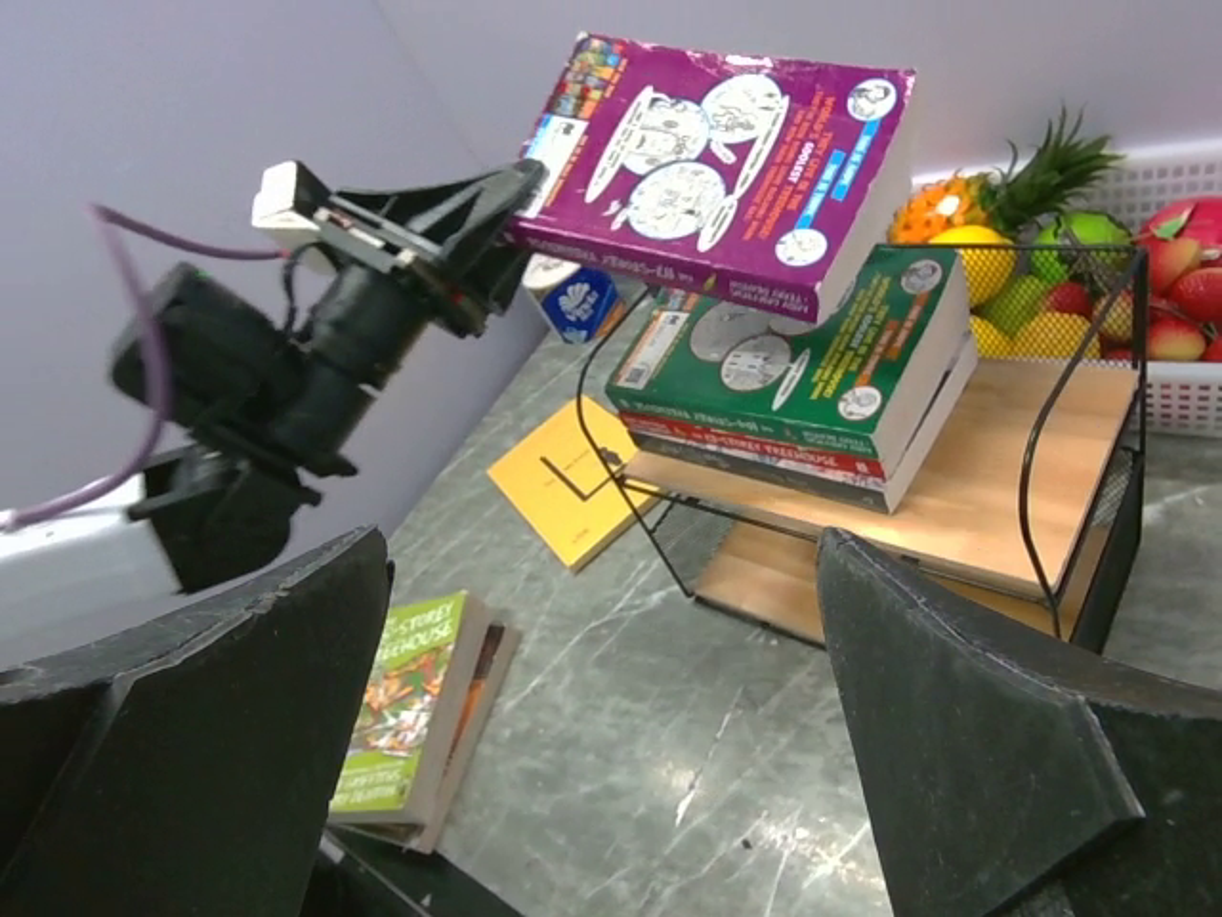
Length of the purple book seen at 728,176 (longest side) in cm?
Answer: 20.3 cm
Need depth of the green book seen at 426,658 from the camera. Report lengths in cm.
Answer: 67.9 cm
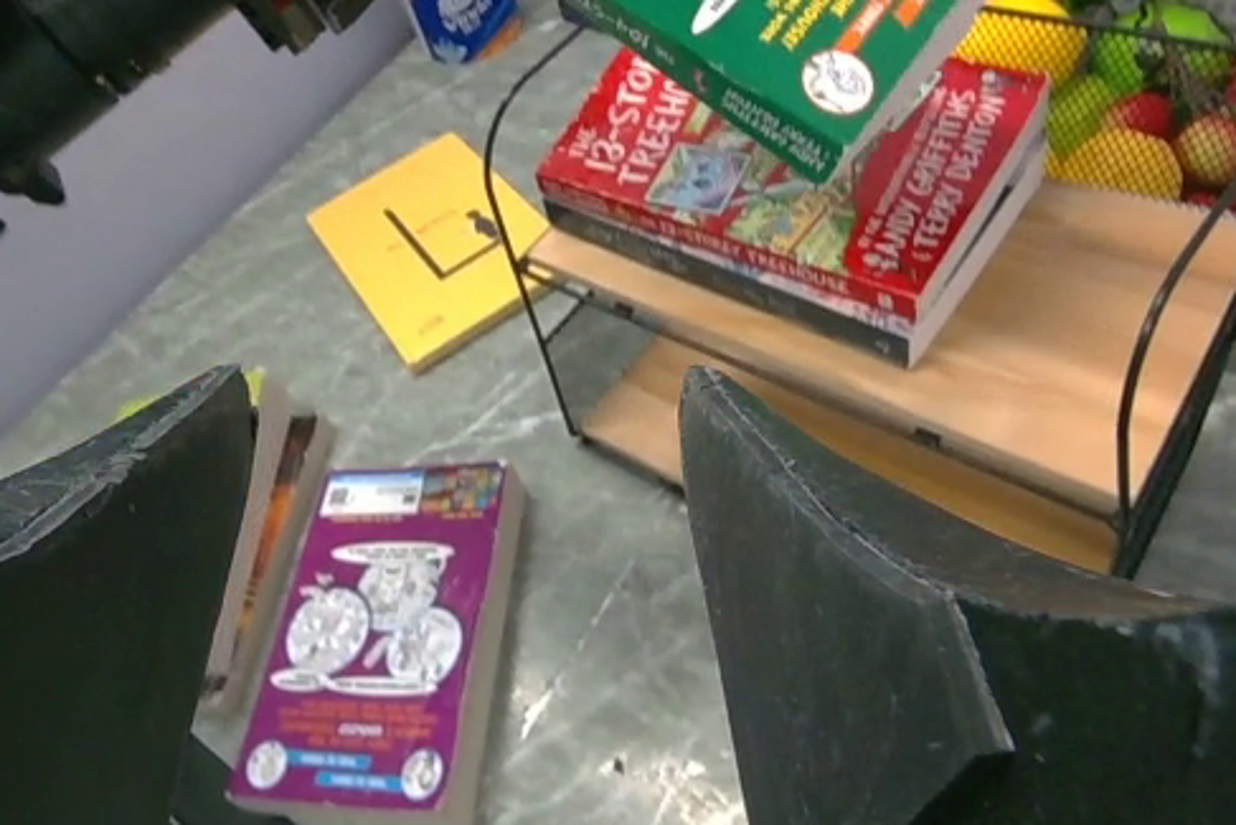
Need depth of the purple book seen at 384,661 from the camera. Report lengths in cm.
Answer: 53.9 cm
